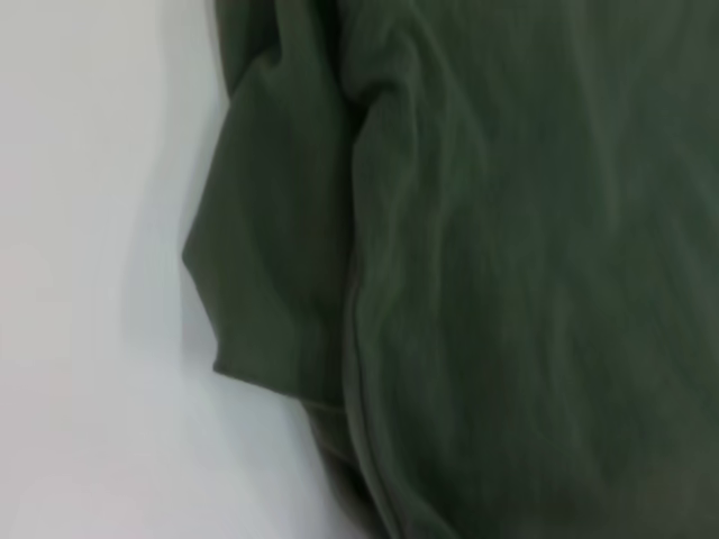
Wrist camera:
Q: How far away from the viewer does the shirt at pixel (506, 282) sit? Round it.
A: 22 centimetres.
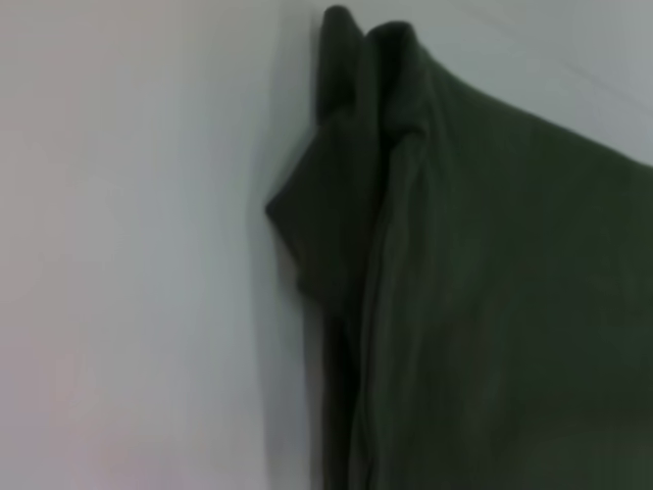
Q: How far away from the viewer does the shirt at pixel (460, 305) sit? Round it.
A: 30 centimetres.
